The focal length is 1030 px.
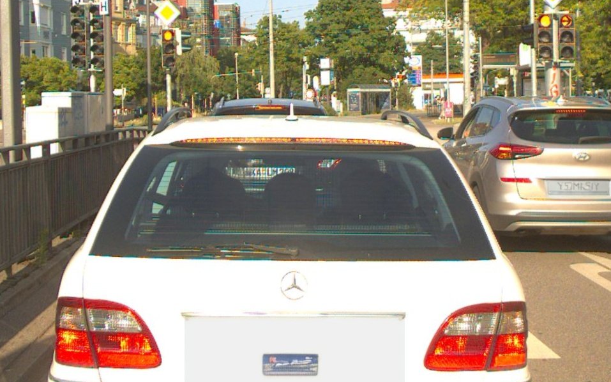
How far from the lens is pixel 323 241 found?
3276 millimetres

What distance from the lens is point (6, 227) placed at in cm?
761

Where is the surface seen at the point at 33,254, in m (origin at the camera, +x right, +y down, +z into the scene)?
(-2.23, 0.49, 8.47)

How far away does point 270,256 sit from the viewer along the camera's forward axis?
333cm

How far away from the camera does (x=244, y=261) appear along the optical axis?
335 centimetres

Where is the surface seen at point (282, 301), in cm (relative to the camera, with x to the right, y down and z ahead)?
(-7, 33, 330)

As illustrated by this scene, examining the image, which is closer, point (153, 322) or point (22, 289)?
point (153, 322)

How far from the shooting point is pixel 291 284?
3301 millimetres

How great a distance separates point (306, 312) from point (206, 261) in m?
0.35

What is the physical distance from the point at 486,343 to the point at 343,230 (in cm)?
61

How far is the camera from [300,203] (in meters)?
3.53

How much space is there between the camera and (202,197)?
3436 millimetres

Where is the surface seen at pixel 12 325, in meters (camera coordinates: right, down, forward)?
(-1.89, 0.82, 6.70)

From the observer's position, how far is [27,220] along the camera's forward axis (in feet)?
27.2

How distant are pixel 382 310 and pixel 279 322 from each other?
1.07 ft

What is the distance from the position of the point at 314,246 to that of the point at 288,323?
0.81 feet

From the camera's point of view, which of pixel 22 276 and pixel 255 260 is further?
pixel 22 276

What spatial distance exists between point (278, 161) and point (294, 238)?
0.49 meters

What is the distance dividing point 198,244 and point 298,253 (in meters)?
0.32

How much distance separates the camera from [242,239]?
11.1 ft

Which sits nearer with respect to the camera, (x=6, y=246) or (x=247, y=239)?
(x=247, y=239)
